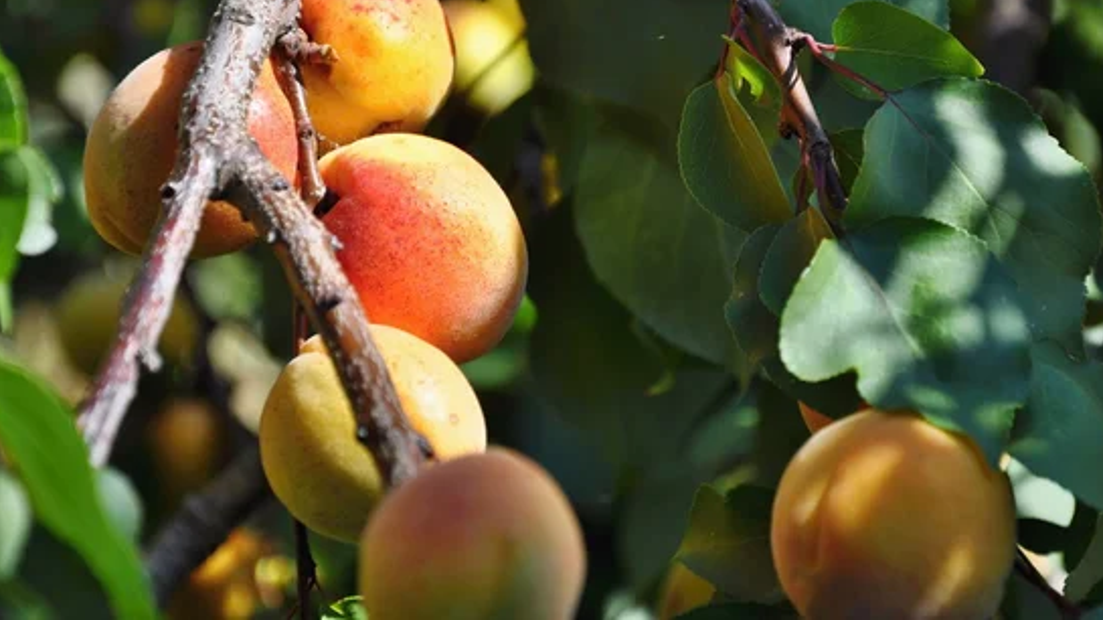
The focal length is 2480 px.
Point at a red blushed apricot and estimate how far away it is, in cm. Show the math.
Location: (428, 240)
Edges: (355, 142), (498, 339)
Size in the image = sqrt((498 - 355)**2 + (339 - 142)**2) = 243 px
Actual size ~ 4.9 cm
Depth = focal length * actual size / size in the image = 2480 * 4.9 / 243 = 50.0 cm
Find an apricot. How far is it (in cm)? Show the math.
Location: (328, 428)
Edges: (266, 477), (462, 373)
Size in the image = sqrt((462 - 266)**2 + (477 - 373)**2) = 222 px
Actual size ~ 4.0 cm
Depth = focal length * actual size / size in the image = 2480 * 4.0 / 222 = 44.7 cm
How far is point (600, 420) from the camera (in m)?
0.702
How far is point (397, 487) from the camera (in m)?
0.404
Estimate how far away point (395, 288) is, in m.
0.491
